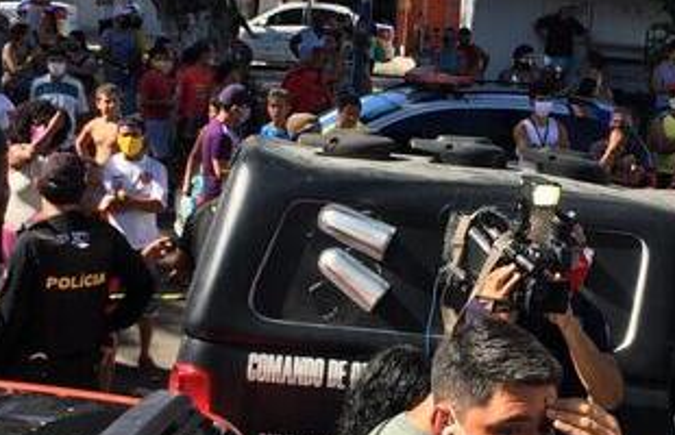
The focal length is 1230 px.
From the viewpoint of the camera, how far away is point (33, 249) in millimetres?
4767

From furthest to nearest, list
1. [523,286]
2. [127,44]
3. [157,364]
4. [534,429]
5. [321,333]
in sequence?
[127,44] → [157,364] → [321,333] → [523,286] → [534,429]

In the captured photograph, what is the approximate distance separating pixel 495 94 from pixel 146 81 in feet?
12.8

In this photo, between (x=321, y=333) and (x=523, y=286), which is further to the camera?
(x=321, y=333)

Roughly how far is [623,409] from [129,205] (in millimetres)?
3917

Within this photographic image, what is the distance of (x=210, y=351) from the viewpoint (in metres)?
4.05

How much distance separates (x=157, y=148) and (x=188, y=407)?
9.31m

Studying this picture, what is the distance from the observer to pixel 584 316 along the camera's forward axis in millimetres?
3912

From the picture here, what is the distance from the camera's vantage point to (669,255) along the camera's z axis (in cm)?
409

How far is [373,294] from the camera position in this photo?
4.01m

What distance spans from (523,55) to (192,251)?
9.47 meters

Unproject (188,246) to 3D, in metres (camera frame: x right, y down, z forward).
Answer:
(-0.87, 0.17, 7.27)

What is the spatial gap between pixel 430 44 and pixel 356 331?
73.8ft

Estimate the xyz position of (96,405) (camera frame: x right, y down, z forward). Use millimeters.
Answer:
(-500, 392, 2591)

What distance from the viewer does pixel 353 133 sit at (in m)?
4.78

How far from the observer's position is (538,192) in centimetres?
330

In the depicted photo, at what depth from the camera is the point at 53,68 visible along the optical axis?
1014cm

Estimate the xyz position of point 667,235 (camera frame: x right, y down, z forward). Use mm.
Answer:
(1112, 62, 4101)

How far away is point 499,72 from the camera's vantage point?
60.8ft

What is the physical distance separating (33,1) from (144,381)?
13084mm

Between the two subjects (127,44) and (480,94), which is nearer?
(480,94)

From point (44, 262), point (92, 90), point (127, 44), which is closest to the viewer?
point (44, 262)
